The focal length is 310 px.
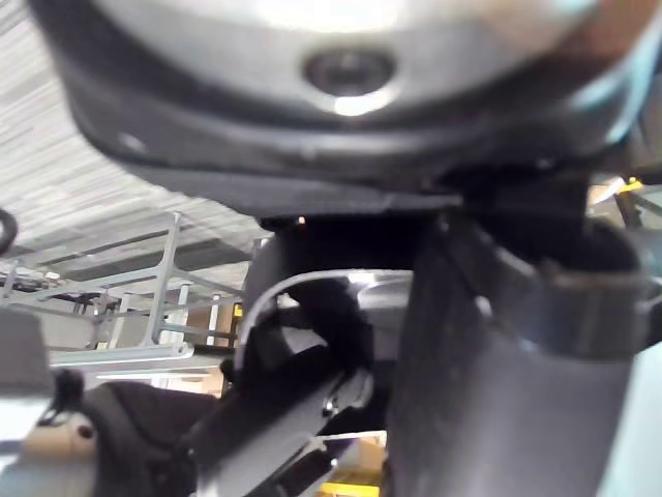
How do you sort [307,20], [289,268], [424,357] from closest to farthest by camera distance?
[307,20], [424,357], [289,268]

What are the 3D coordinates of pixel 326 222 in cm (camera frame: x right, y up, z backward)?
(-0.6, 1.3, -9.0)

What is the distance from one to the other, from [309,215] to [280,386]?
0.234 ft

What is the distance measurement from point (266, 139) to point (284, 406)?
101mm

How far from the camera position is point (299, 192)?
0.061 m

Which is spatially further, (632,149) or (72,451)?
(632,149)

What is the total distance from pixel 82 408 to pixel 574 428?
0.134m

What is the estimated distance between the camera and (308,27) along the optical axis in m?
0.039

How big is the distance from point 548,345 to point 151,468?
124mm

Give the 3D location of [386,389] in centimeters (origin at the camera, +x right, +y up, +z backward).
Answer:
(2.2, -6.6, -16.5)

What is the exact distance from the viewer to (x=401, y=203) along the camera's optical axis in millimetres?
61

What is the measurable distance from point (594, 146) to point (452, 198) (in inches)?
0.91

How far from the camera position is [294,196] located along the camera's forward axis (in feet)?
0.208

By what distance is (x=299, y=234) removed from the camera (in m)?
0.094

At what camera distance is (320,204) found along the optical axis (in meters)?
0.069

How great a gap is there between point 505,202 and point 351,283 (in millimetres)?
90

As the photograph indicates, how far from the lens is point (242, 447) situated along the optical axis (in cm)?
10.7

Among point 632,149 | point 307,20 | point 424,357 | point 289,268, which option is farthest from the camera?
point 632,149

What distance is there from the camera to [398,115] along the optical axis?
1.79 inches

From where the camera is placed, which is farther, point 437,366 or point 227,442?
point 227,442

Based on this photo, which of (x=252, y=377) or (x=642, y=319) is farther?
(x=252, y=377)

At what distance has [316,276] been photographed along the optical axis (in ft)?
0.288

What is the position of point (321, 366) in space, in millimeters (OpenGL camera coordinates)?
(-10, -43, -134)
